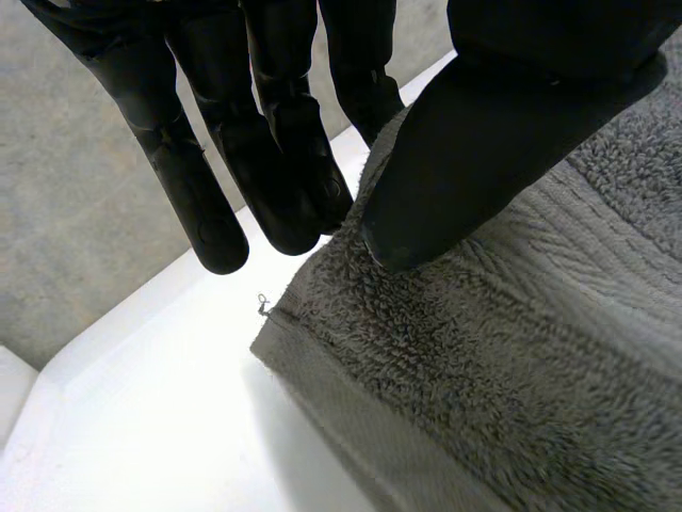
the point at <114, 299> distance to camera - 0.558 m
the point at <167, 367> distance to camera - 0.366 m
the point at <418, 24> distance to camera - 0.667 m
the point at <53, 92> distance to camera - 0.481 m
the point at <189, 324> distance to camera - 0.409 m
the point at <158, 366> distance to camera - 0.376 m
